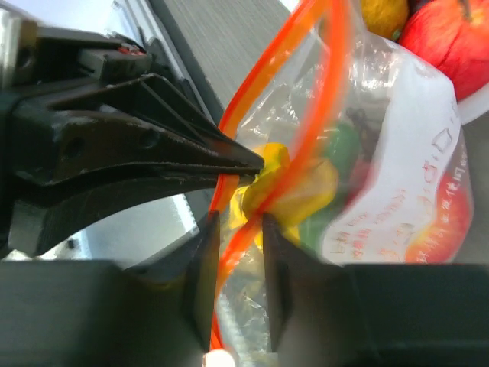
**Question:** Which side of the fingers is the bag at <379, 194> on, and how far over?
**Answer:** 69mm right.

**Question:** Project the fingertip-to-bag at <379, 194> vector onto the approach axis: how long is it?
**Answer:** 9mm.

